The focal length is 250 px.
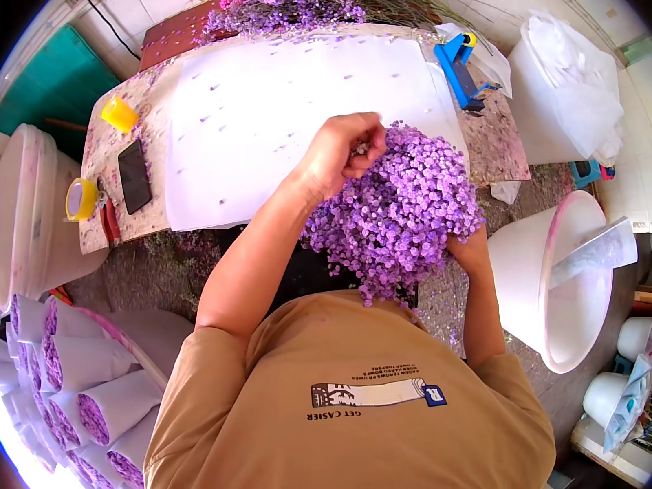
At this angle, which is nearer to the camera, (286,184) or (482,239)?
(286,184)

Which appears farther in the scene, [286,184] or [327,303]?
[327,303]

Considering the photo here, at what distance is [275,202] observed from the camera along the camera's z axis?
27.3cm

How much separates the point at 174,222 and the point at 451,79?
715 millimetres

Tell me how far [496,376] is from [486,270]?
174 millimetres

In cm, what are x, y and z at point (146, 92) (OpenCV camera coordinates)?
(-47.4, -40.1, 43.9)

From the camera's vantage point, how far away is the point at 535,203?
48.33 inches

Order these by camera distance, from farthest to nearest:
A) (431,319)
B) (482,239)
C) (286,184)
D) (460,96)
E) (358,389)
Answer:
(431,319) → (460,96) → (482,239) → (286,184) → (358,389)

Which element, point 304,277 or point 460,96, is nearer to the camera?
point 304,277

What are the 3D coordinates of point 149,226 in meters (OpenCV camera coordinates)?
(-0.371, -0.040, 0.430)

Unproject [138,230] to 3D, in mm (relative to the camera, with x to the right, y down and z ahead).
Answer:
(-404, -35, 430)

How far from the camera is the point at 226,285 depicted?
28.5cm

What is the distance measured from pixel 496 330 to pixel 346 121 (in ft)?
1.344

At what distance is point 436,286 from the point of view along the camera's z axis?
3.662 ft

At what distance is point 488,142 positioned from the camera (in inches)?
19.24

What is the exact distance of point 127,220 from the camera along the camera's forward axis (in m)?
0.426

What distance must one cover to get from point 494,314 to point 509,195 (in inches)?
45.18

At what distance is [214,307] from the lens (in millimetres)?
284

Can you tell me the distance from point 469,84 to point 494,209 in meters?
0.950

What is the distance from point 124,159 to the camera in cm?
133.1

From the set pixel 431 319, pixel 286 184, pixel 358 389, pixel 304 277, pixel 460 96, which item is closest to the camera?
pixel 358 389

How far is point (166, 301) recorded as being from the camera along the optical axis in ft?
3.374

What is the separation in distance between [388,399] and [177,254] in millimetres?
1084
